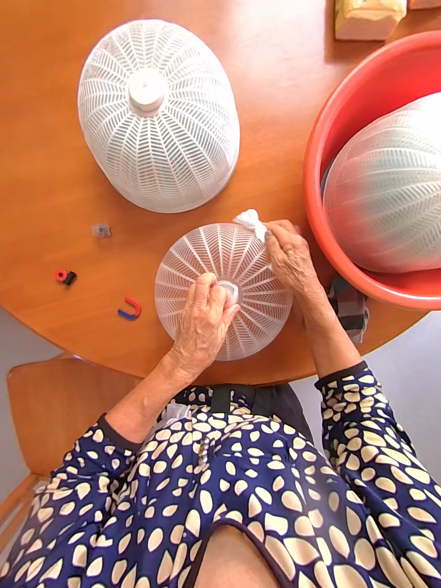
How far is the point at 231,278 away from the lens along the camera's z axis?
1.196 ft

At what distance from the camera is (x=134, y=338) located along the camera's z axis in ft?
1.585

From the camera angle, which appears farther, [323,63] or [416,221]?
[323,63]

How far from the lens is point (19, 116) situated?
0.450m

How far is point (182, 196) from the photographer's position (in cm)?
39.4

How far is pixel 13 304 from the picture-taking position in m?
0.476

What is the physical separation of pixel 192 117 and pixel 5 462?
2399mm

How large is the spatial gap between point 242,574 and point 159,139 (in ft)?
1.421

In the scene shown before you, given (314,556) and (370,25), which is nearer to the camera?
(314,556)

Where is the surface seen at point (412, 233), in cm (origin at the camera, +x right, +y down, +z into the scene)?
(24.8, -7.8, 31.7)

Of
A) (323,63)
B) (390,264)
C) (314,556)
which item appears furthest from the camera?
(323,63)

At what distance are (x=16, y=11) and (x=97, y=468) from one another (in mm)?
751

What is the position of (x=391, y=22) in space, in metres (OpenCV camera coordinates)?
(0.283, -0.449, 0.406)

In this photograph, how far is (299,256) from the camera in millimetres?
337

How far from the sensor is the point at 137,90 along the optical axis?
30.9cm

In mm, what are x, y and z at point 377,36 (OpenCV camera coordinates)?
(272, -445, 424)

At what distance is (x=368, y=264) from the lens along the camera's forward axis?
0.411m

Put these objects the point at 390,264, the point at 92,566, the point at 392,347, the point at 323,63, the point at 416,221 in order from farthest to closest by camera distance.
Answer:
the point at 392,347 → the point at 323,63 → the point at 390,264 → the point at 416,221 → the point at 92,566

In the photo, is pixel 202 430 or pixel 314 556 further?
pixel 202 430

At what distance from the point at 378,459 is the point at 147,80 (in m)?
0.506

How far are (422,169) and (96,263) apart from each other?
52.0cm

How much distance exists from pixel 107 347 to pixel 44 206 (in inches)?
11.37

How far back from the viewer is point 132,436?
299mm
